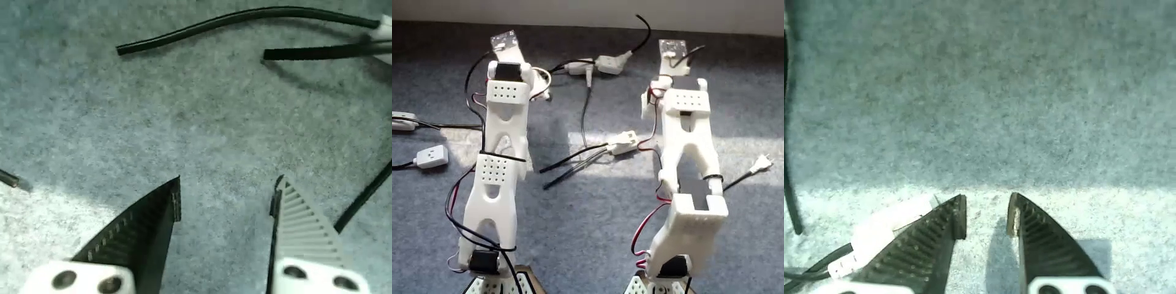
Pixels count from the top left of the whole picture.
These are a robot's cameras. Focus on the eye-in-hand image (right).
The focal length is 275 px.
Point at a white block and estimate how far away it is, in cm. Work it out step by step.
Pixel: (885, 230)
Edges: (829, 272), (923, 193)
Span in the image = √((923 - 829)² + (272 - 193)²) = 123 px
Real span ≈ 8.1 cm
Distance from the camera = focal length · real span / span in the image = 275 · 8.1 / 123 = 18.1 cm
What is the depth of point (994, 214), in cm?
18.0
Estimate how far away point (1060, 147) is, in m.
0.17
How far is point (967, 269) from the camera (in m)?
0.18
